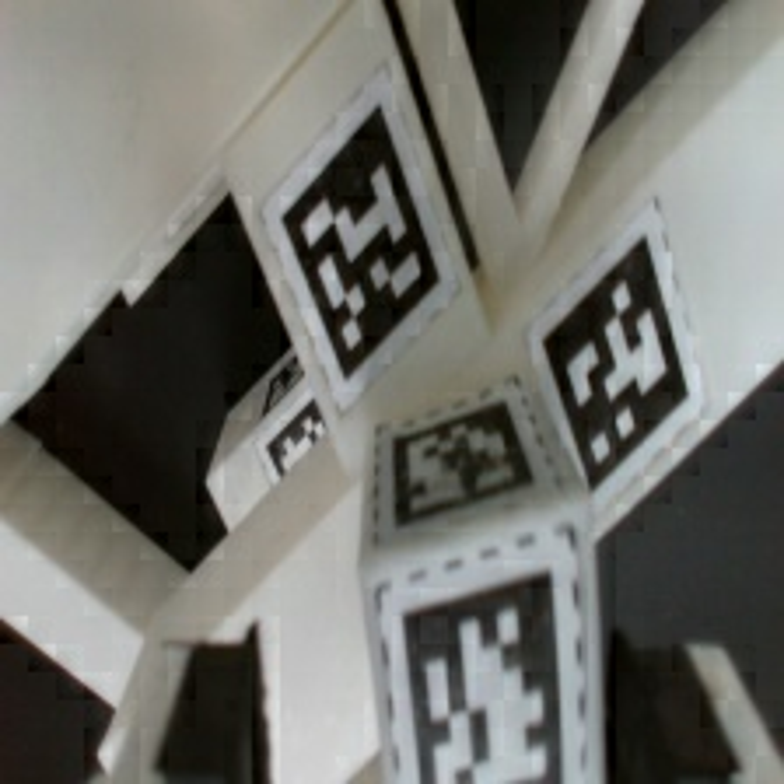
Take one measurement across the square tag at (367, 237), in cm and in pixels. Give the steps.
Real size ~ 2.7 cm
Opposite edges: (283, 266), (433, 216)
Size in pixels = sqrt((433 - 283)**2 + (266 - 216)**2) = 158 px
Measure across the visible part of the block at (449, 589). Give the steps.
Real size ~ 3.1 cm
Opposite edges: (367, 596), (593, 577)
Size in pixels = sqrt((593 - 367)**2 + (596 - 577)**2) = 227 px
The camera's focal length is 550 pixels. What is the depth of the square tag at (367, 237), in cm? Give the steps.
Distance = focal length * real size / size in pixels = 550 * 2.7 / 158 = 9.4 cm
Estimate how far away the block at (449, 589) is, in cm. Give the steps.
Distance = focal length * real size / size in pixels = 550 * 3.1 / 227 = 7.5 cm
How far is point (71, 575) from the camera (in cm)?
17.3
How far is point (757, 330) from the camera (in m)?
0.10
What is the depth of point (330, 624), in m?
0.11
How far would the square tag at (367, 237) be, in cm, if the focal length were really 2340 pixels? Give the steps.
Distance = focal length * real size / size in pixels = 2340 * 2.7 / 158 = 40.0 cm
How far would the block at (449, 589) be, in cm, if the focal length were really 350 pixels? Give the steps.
Distance = focal length * real size / size in pixels = 350 * 3.1 / 227 = 4.8 cm
